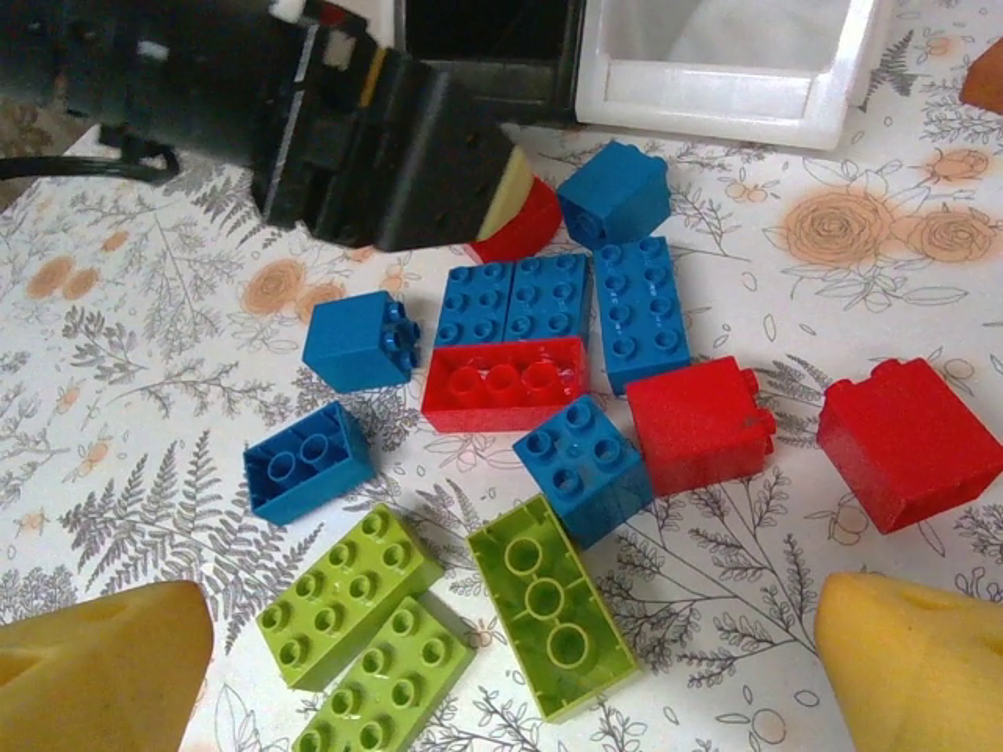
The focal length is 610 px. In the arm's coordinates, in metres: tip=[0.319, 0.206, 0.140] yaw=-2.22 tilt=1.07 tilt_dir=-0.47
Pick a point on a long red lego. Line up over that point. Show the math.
Long red lego: pixel (911, 450)
Where the gripper would land: (632, 701)
Error right in the picture: about 0.093 m
Error up in the picture: about 0.057 m
Picture right, in the arm's axes = (cos(yaw), sin(yaw)) = (cos(-2.22), sin(-2.22)) = (-0.605, -0.797)
Picture up, in the arm's axes = (-sin(yaw), cos(yaw)) = (0.797, -0.605)
Move = error right * picture right + error up * picture up = 0.093 * (-0.605, -0.797) + 0.057 * (0.797, -0.605) = (-0.011, -0.109) m
Goal = tip + move = (0.319, 0.206) + (-0.011, -0.109) = (0.308, 0.097) m
Length of the move = sqrt((-0.011)^2 + (-0.109)^2) = 0.110 m
Lined up before moving (within 0.02 m)? 0.110 >= 0.02, so no
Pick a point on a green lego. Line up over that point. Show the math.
Green lego: pixel (318, 625)
Where the gripper would land: (632, 701)
Error right in the picture: about -0.103 m
Error up in the picture: about 0.026 m
Picture right, in the arm's axes = (cos(yaw), sin(yaw)) = (cos(-2.22), sin(-2.22)) = (-0.605, -0.797)
Picture up, in the arm's axes = (-sin(yaw), cos(yaw)) = (0.797, -0.605)
Move = error right * picture right + error up * picture up = -0.103 * (-0.605, -0.797) + 0.026 * (0.797, -0.605) = (0.083, 0.066) m
Goal = tip + move = (0.319, 0.206) + (0.083, 0.066) = (0.402, 0.272) m
Length of the move = sqrt(0.083^2 + 0.066^2) = 0.106 m
Lined up before moving (within 0.02 m)? 0.106 >= 0.02, so no
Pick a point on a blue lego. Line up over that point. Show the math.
Blue lego: pixel (315, 461)
Where the gripper would land: (632, 701)
Error right in the picture: about -0.115 m
Error up in the picture: about 0.091 m
Picture right, in the arm's axes = (cos(yaw), sin(yaw)) = (cos(-2.22), sin(-2.22)) = (-0.605, -0.797)
Picture up, in the arm's axes = (-sin(yaw), cos(yaw)) = (0.797, -0.605)
Move = error right * picture right + error up * picture up = -0.115 * (-0.605, -0.797) + 0.091 * (0.797, -0.605) = (0.142, 0.037) m
Goal = tip + move = (0.319, 0.206) + (0.142, 0.037) = (0.461, 0.243) m
Length of the move = sqrt(0.142^2 + 0.037^2) = 0.147 m
Lined up before moving (within 0.02 m)? 0.147 >= 0.02, so no
